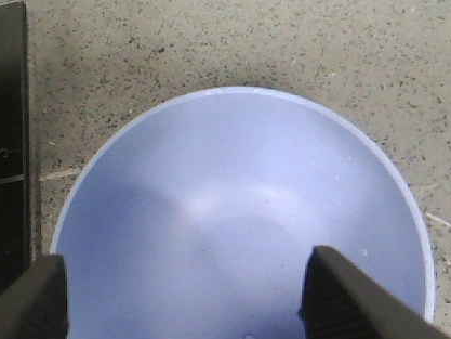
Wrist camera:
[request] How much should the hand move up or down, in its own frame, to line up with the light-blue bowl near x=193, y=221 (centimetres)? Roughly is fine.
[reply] 7cm down
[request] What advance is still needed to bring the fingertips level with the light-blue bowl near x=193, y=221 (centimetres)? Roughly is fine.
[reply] 15cm
